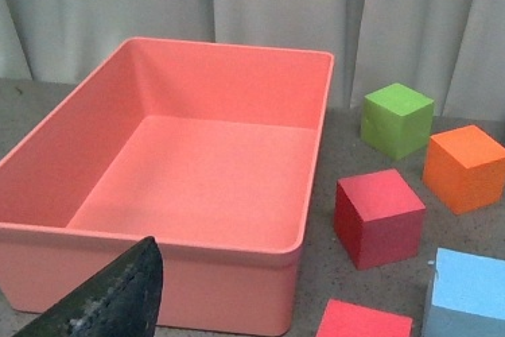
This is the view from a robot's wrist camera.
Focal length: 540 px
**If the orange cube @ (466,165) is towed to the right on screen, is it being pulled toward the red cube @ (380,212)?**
No.

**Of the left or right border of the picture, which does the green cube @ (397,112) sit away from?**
Left.

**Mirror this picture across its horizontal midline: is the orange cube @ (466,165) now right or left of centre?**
Right.

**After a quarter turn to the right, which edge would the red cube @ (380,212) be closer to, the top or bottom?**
Bottom.

